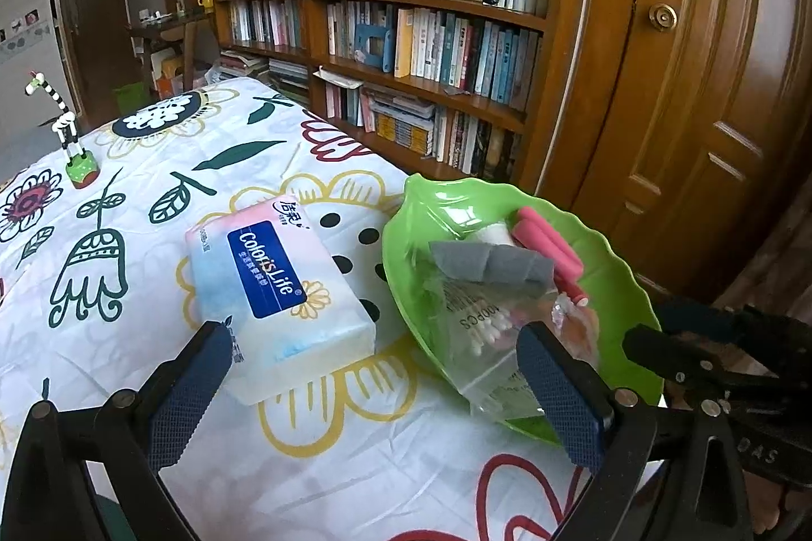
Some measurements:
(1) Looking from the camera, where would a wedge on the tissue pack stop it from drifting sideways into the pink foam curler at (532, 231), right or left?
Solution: Right.
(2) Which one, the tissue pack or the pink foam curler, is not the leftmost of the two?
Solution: The pink foam curler.
